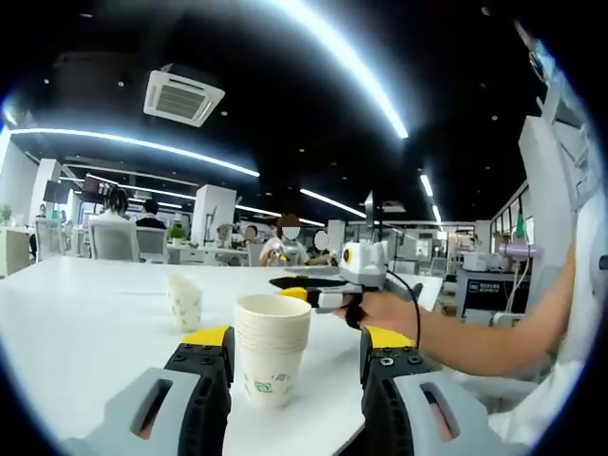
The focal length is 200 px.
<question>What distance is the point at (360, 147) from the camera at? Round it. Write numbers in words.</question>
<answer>three hundred centimetres</answer>
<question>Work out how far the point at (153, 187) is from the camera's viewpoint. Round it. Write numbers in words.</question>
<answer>four hundred fifty-one centimetres</answer>
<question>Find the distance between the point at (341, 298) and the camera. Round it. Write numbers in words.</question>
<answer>twenty-nine centimetres</answer>
